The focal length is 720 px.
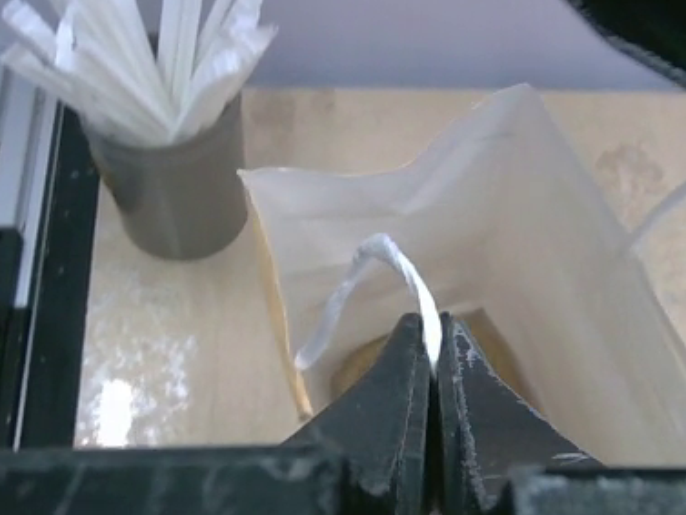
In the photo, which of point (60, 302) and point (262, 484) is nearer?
point (262, 484)

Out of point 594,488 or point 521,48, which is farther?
point 521,48

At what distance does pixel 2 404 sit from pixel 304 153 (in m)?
0.318

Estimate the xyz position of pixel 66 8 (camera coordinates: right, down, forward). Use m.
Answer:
(-0.166, -0.151, 0.454)

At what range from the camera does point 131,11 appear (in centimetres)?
48.7

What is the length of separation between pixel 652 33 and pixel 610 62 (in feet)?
2.174

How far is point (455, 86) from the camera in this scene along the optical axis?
77.1 centimetres

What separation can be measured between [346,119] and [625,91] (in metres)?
0.311

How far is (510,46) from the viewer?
723 mm

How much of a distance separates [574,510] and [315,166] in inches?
25.59

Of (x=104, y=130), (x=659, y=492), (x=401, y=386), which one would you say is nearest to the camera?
(x=659, y=492)

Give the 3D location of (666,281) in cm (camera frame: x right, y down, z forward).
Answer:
(30.2, 2.2, 63.6)

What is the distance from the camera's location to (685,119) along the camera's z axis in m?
0.736

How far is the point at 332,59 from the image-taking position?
0.728m

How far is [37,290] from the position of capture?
0.603 m

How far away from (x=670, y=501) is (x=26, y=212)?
2.175ft

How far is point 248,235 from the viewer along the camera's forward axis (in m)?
0.635

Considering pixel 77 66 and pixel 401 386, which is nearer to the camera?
pixel 401 386

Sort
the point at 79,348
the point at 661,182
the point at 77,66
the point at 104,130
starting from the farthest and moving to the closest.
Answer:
1. the point at 661,182
2. the point at 79,348
3. the point at 104,130
4. the point at 77,66

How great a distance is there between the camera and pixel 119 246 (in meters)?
0.622

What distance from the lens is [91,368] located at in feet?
1.873

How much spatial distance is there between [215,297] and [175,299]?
0.031 meters

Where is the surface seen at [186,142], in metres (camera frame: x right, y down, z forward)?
(-0.103, -0.077, 0.495)
